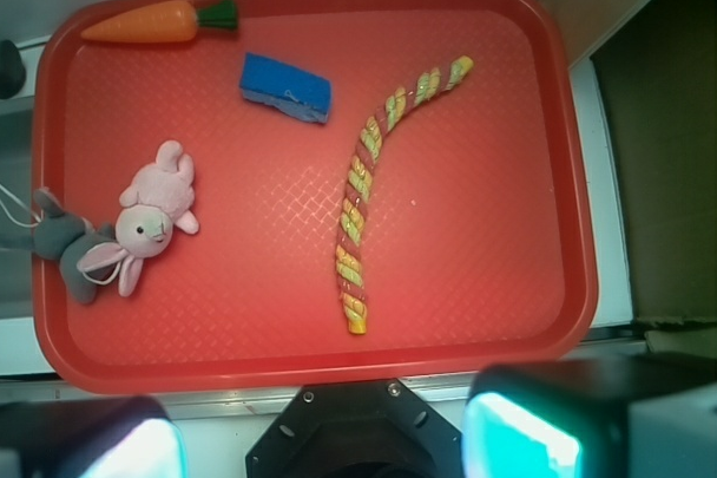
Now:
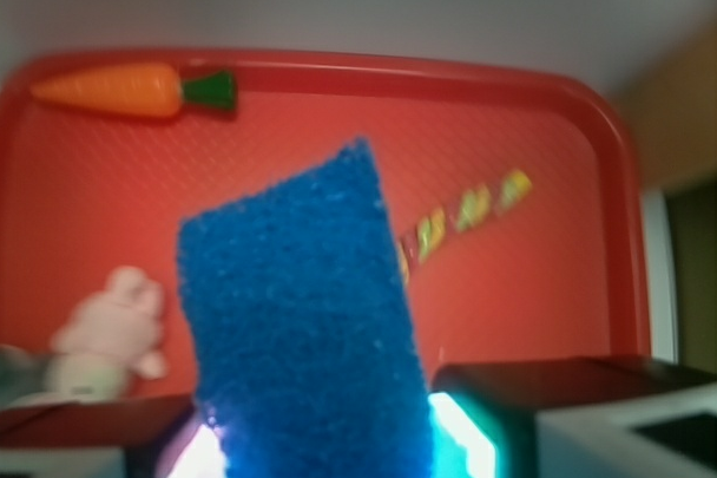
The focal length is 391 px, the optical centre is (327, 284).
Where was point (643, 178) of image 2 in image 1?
[568, 54]
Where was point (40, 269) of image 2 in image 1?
[100, 164]
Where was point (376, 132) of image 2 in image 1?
[348, 37]
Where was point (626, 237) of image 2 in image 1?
[556, 98]
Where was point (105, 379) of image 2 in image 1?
[158, 227]
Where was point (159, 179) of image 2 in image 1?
[185, 88]
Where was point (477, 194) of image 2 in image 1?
[430, 75]
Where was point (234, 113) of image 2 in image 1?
[237, 35]
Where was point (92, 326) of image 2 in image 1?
[145, 190]
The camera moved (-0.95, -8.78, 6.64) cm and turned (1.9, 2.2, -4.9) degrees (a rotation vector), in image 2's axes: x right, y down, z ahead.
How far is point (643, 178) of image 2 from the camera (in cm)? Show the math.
Match in image 1: (568, 54)
Lens distortion: too large to triangulate
Estimated depth ≈ 23.4 cm
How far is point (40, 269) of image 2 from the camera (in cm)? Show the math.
Match in image 1: (100, 164)
Lens distortion: too large to triangulate
Estimated depth ≈ 21.5 cm
